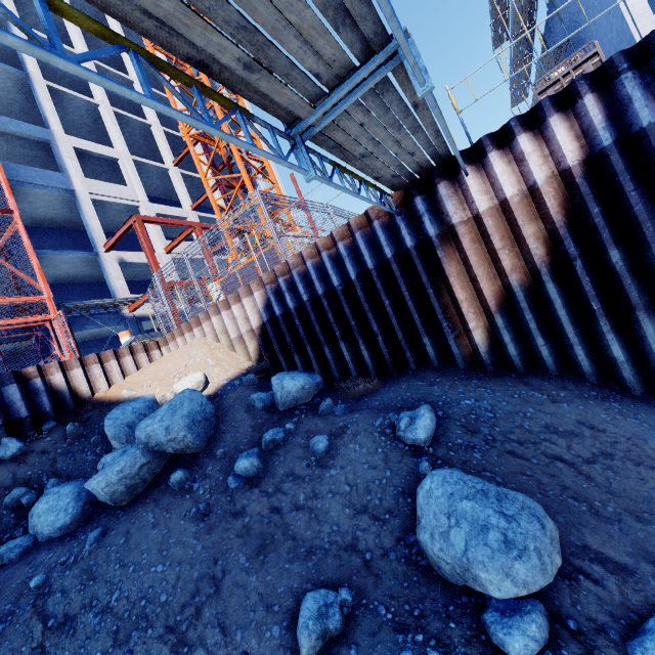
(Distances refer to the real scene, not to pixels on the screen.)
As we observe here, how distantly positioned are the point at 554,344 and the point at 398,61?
5.51m

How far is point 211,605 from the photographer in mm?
4012

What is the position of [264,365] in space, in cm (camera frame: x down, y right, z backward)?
(111, -181, -943)

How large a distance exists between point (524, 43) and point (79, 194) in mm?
32145

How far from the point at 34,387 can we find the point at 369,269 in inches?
371

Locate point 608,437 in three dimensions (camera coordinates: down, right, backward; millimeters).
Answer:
(1656, 4229, -4930)

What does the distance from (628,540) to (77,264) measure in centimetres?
2509

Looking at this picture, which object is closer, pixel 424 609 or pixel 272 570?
pixel 424 609

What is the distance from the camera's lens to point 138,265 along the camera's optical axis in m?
23.0

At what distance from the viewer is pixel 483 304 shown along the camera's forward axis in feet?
21.9

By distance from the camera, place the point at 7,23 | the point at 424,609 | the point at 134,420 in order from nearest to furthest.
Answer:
the point at 424,609 < the point at 134,420 < the point at 7,23

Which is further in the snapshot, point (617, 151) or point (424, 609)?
point (617, 151)

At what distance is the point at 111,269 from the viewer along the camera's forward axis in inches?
774

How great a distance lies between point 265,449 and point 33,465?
601 cm

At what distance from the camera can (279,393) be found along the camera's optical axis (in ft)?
23.0

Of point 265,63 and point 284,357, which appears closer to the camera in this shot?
point 265,63

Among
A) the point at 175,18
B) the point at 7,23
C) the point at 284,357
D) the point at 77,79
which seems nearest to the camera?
the point at 175,18

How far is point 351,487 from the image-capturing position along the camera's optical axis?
4.89 metres

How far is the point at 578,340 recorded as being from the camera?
234 inches

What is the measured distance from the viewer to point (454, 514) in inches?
132

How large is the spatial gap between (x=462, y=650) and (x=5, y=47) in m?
36.2

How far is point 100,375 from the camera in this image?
1013 cm

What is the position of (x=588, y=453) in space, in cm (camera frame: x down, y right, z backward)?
(183, 378, -473)
